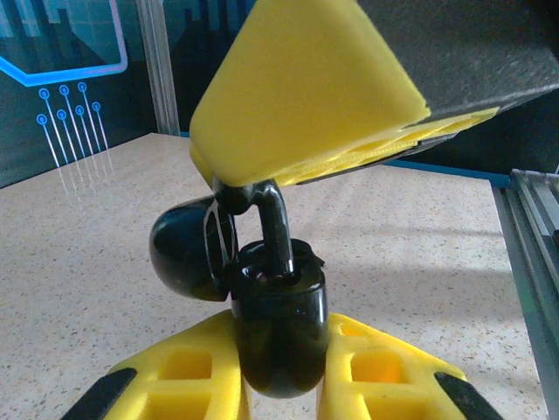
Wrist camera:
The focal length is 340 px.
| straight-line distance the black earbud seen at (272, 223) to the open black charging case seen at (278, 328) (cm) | 2.0 |
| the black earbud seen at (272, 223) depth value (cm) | 6.8 |
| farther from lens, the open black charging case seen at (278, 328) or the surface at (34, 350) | surface at (34, 350) |
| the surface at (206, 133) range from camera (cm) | 6.3 |
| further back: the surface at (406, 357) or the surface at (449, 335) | surface at (449, 335) |
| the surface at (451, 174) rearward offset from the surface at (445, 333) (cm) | 28.9 |
